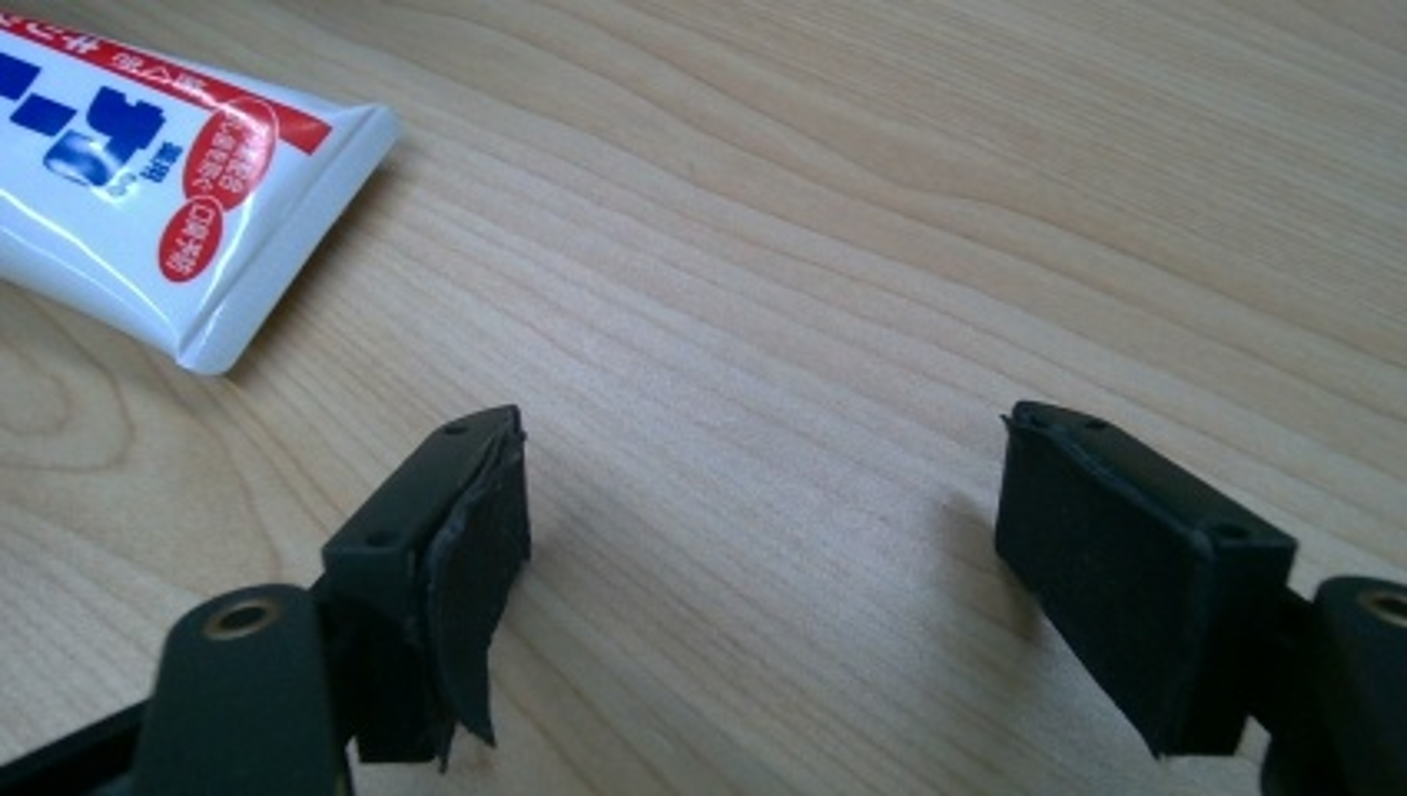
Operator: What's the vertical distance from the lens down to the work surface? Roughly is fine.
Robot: ~10cm
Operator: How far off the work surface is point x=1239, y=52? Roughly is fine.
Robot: ~0cm
